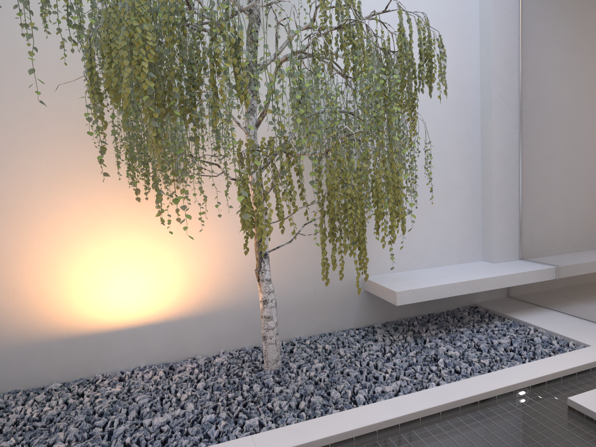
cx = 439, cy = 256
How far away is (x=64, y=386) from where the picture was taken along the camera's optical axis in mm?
3112

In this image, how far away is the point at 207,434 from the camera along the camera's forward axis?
7.80ft

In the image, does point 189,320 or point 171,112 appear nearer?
point 171,112

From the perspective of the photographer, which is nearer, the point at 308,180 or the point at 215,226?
the point at 215,226

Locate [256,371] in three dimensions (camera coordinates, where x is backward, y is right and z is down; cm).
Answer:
(-319, -115, 75)

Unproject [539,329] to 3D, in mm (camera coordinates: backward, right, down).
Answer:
(-3747, 807, 555)

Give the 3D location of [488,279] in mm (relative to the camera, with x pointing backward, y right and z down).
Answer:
(-3780, 412, 178)

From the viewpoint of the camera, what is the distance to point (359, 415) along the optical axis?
244 cm

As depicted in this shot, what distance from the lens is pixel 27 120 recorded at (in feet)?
9.56

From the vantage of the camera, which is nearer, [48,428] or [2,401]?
[48,428]

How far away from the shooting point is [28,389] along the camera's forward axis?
9.99 feet

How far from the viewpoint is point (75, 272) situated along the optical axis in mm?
3110

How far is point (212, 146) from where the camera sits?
11.1ft

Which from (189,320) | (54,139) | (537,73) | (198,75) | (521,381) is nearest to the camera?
(198,75)

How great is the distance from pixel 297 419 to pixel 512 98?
314 cm

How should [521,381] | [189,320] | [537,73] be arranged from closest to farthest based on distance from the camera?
[521,381], [189,320], [537,73]

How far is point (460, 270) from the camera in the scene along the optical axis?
411 centimetres

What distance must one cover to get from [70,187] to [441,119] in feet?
8.79

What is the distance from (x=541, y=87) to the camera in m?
4.04

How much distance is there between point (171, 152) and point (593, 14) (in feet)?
10.0

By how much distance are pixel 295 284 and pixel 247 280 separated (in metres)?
0.36

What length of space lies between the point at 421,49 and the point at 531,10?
5.98ft

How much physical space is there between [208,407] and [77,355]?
1214 mm
